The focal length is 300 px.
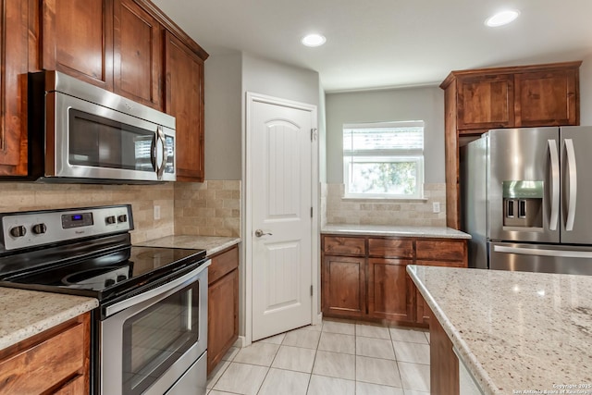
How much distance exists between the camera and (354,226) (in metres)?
3.19

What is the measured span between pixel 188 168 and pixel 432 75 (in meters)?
2.48

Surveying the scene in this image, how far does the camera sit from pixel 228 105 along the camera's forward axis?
2418 millimetres

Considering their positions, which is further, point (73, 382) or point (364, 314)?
point (364, 314)

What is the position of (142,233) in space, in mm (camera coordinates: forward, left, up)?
(2162, 1121, -264)

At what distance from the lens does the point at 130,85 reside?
1684 mm

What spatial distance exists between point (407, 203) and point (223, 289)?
7.13 ft

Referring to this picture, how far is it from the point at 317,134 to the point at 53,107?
197cm

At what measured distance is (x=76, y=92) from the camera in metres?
1.23

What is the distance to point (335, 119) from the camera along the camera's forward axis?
3.43 m

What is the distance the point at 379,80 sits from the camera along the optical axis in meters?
3.04

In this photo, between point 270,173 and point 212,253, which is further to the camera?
point 270,173

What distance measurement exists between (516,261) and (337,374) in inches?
65.0

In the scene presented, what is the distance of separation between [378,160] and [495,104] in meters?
1.19

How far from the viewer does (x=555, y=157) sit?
2.24 m

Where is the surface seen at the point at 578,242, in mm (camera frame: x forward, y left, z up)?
(2223, -2127, -341)

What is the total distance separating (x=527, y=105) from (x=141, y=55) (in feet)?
10.4

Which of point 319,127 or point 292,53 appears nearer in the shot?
point 292,53

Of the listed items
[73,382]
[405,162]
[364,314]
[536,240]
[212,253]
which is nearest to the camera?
[73,382]

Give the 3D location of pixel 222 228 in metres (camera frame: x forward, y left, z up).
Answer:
(2.41, 0.60, -0.25)

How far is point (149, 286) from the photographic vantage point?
4.17 ft

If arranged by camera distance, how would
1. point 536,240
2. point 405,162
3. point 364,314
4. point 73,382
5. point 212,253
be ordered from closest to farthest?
1. point 73,382
2. point 212,253
3. point 536,240
4. point 364,314
5. point 405,162

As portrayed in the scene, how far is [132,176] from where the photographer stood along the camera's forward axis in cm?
155
